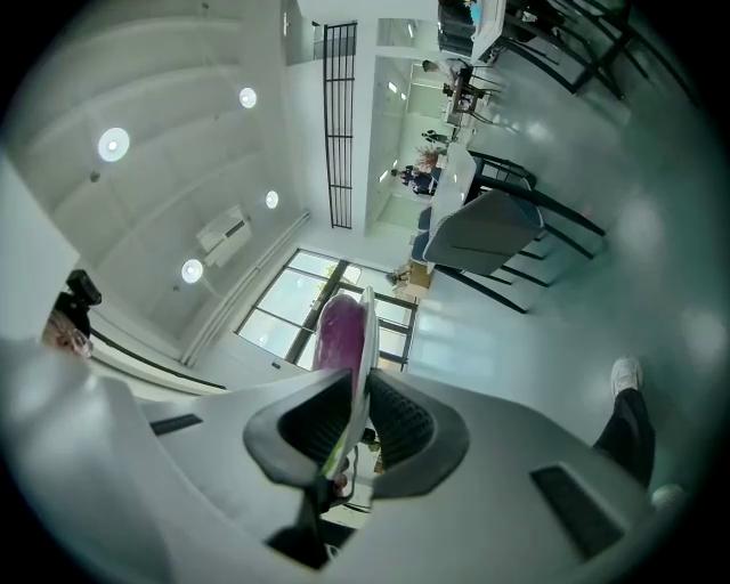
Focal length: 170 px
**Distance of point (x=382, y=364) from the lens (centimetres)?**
Roughly 387 centimetres

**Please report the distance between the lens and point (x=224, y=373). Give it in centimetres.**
Roughly 313 centimetres

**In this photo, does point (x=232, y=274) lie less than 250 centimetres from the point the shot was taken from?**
No

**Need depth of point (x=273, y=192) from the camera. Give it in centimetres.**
Roughly 435 centimetres

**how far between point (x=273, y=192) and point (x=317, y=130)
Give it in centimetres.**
Roughly 216 centimetres

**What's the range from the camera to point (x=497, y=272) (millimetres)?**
Roughly 1345 millimetres

